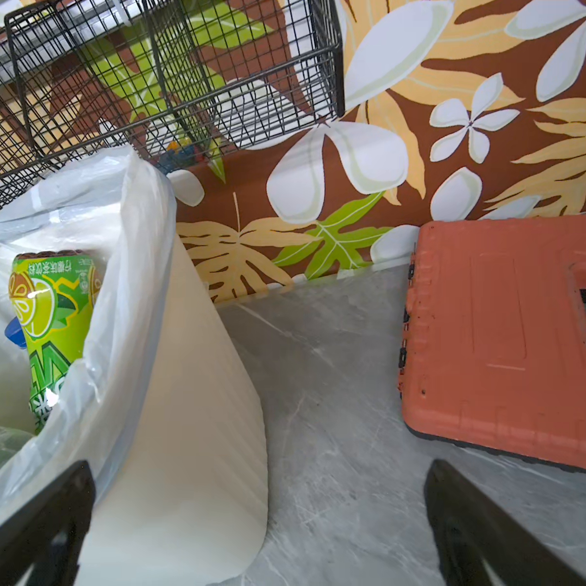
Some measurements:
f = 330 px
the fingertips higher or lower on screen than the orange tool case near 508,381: Lower
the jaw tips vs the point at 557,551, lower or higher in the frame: Higher
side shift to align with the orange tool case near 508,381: Right by 22.6 centimetres
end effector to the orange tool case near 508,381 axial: 16.9 centimetres
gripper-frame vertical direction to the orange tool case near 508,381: Down
